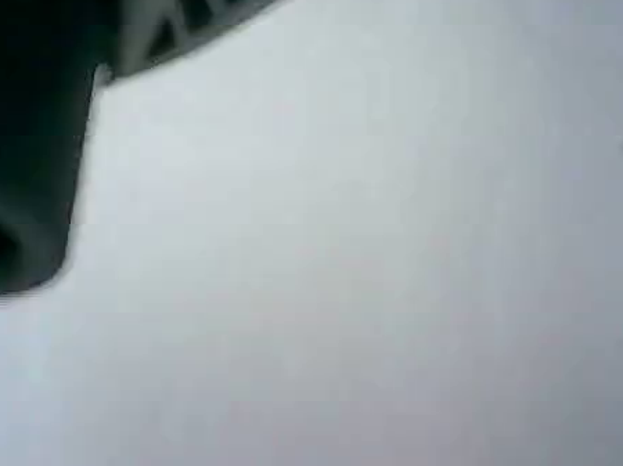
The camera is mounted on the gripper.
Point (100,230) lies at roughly 21 cm from the camera.
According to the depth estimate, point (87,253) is 21 cm from the camera.
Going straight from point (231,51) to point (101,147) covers 5 cm.
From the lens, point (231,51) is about 21 cm away.
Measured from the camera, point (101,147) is 21 cm away.
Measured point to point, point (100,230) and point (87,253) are 1 cm apart.
